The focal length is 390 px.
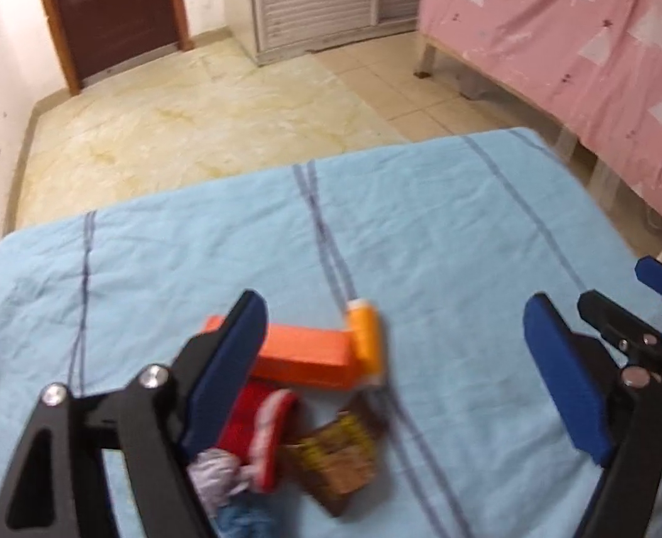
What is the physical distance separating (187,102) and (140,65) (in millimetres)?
772

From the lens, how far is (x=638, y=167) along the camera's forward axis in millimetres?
954

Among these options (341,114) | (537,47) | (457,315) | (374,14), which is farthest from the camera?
(374,14)

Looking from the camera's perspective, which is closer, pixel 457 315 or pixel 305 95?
pixel 457 315

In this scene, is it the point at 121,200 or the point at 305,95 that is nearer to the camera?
the point at 121,200

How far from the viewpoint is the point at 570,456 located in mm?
179

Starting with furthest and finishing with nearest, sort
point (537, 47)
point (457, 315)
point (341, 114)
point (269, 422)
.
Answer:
point (341, 114) > point (537, 47) > point (457, 315) > point (269, 422)

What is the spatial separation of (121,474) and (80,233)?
0.691ft

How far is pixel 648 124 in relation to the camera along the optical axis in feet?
2.844

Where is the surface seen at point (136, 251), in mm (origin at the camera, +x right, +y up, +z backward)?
(-159, 8, -287)

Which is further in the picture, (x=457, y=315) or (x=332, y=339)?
(x=457, y=315)

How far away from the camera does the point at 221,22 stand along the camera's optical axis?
212.8 centimetres

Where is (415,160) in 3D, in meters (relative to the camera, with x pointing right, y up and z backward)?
(0.074, 0.096, -0.330)

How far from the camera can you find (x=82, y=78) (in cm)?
192.7

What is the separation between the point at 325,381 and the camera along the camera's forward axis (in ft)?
0.674

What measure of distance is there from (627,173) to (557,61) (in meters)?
0.490

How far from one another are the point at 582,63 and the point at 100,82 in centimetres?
267.5

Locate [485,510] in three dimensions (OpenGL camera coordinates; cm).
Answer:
(7.6, -13.7, -17.1)

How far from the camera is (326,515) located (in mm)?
181

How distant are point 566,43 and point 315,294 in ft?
4.537

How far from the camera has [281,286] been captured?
0.266 meters

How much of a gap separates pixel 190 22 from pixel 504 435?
2.679m

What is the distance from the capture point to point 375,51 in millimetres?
1975
